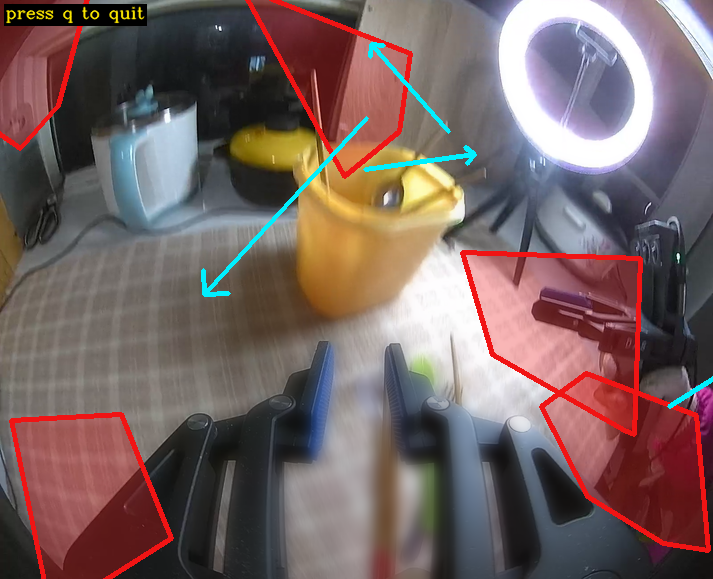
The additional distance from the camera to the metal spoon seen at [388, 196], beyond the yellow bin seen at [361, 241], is 95 mm.
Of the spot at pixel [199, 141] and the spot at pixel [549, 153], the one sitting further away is the spot at pixel [199, 141].
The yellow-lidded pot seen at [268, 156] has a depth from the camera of 316 mm.
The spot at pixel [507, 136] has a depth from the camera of 571 mm.
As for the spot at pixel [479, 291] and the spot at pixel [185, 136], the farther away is the spot at pixel [479, 291].
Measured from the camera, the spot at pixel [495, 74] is 427 mm away.
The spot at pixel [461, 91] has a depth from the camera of 444 mm.
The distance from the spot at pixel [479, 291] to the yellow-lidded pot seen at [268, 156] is 346 mm.
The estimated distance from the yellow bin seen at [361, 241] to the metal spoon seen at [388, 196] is 118 mm.
